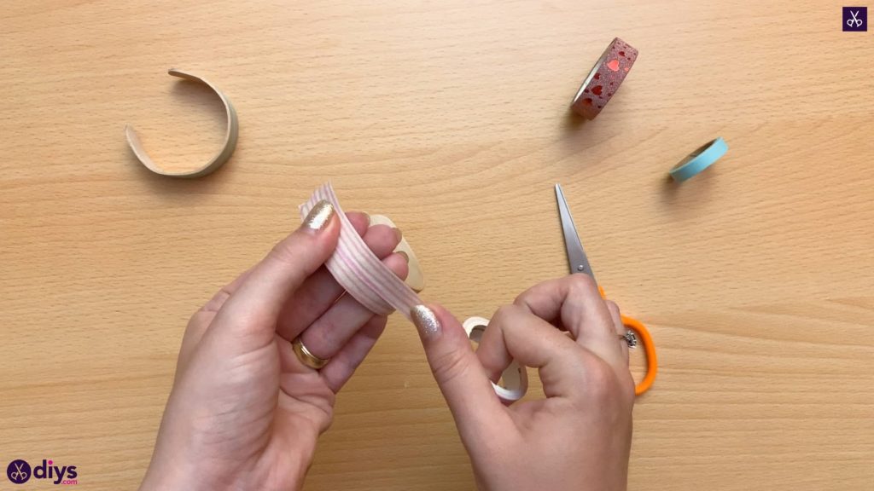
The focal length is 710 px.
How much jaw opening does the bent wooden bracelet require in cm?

6.7 cm

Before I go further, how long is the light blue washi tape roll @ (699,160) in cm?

3.7 cm

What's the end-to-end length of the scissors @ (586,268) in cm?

13.2 cm

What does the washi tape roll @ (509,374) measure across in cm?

1.7 cm

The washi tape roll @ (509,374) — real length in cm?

5.2 cm

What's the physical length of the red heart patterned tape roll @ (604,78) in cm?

5.1 cm

